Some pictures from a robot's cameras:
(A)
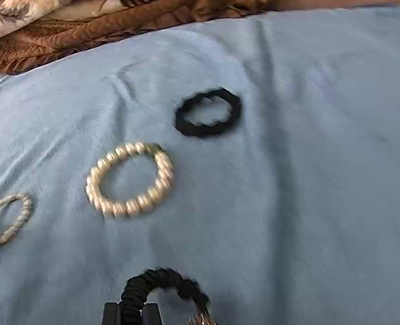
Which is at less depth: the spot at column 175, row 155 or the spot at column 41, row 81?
The spot at column 175, row 155
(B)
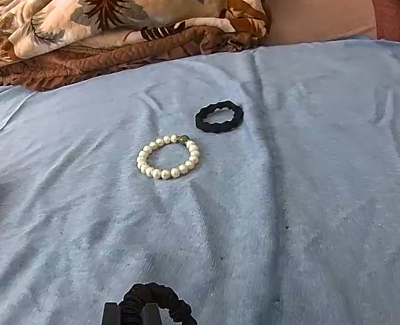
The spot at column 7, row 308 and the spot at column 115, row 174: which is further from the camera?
The spot at column 115, row 174
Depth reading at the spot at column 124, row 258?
227 millimetres
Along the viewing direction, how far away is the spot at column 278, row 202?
251 millimetres
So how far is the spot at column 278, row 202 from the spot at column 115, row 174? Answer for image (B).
174 millimetres
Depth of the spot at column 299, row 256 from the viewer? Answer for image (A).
153 millimetres
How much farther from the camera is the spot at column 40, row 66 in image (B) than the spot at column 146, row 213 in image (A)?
439 millimetres
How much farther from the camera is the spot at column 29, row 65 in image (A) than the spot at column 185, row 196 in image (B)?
230 millimetres
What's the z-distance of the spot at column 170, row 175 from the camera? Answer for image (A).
212 millimetres
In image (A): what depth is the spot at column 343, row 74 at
268 millimetres
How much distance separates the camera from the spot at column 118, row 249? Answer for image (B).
236 millimetres
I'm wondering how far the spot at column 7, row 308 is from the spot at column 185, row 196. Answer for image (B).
187 millimetres
